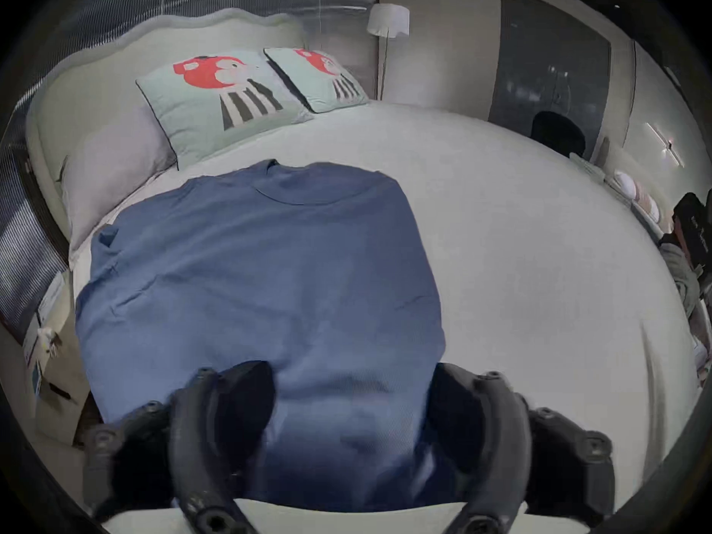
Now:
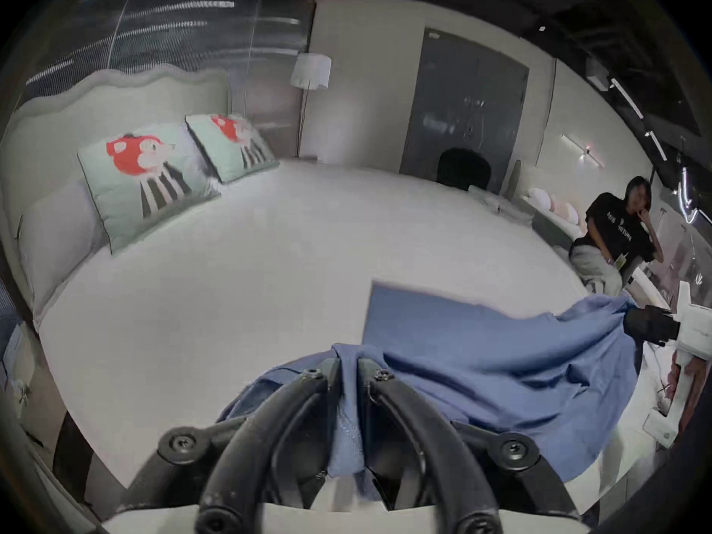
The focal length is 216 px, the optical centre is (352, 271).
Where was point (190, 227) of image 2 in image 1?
[286, 141]
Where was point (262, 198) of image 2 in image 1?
[369, 123]
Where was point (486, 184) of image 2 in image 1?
[581, 154]
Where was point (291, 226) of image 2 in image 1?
[422, 146]
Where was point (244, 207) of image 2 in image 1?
[351, 127]
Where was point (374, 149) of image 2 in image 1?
[459, 106]
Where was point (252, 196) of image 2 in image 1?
[356, 121]
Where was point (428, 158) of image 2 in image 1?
[515, 122]
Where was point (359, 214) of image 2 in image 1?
[489, 150]
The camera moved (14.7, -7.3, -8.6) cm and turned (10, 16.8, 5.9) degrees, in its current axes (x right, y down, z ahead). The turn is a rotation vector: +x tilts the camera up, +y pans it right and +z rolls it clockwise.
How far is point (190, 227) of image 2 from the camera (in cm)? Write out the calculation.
Match in image 1: (286, 141)
Lens distortion: too large to triangulate
Depth ≈ 46.3 cm
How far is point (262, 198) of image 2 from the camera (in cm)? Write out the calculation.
Match in image 1: (369, 123)
Lens distortion: too large to triangulate
Depth ≈ 65.3 cm
